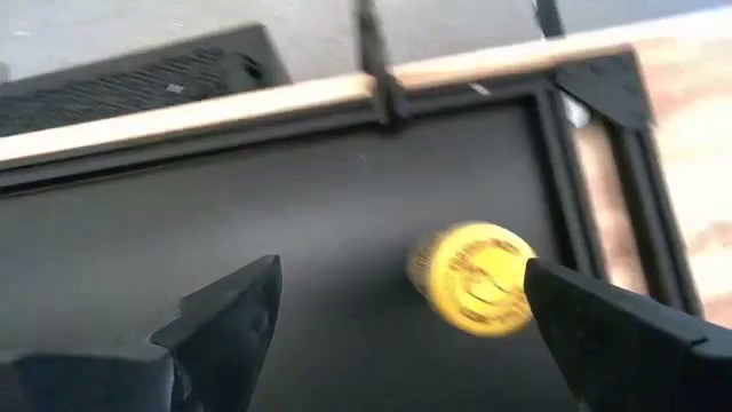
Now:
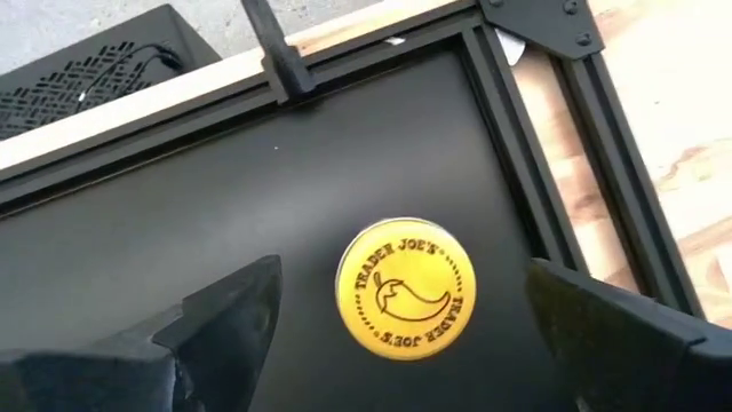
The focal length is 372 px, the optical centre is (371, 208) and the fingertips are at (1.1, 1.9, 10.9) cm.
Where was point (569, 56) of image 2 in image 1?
[621, 124]
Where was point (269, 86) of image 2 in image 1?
[371, 109]
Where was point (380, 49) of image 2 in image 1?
[467, 94]
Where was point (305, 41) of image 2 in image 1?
[407, 76]
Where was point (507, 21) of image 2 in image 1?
[575, 88]
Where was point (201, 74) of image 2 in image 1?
[309, 89]
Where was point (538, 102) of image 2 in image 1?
[590, 159]
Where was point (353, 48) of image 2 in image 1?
[446, 89]
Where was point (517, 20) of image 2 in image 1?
[584, 89]
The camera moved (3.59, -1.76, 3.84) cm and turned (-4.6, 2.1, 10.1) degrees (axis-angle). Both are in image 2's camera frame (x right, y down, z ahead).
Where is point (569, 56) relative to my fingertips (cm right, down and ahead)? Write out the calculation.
Same point in image 1: (621, 124)
Lens distortion: small, but the shift is too small to rely on once the turn is undone
Depth: about 22.6 cm
Right of the camera: about 12.2 cm
Down from the camera: about -9.3 cm
From the fingertips = (right, down, depth) - fingertips = (12.2, -9.3, 22.6) - (1.1, 1.9, 10.9) = (11.1, -11.2, 11.7) cm
Between the fingers? no
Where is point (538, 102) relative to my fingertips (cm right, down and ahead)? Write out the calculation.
Same point in image 1: (590, 159)
Lens distortion: small, but the shift is too small to rely on once the turn is undone
Depth: about 24.0 cm
Right of the camera = (x - centre x) * depth / focal length = (538 - 371) * 24.0 / 372 = 10.8 cm
Down from the camera = (y - centre y) * depth / focal length = (102 - 208) * 24.0 / 372 = -6.8 cm
From the fingertips = (right, down, depth) - fingertips = (10.8, -6.8, 24.0) - (1.1, 1.9, 10.9) = (9.7, -8.7, 13.1) cm
Between the fingers? no
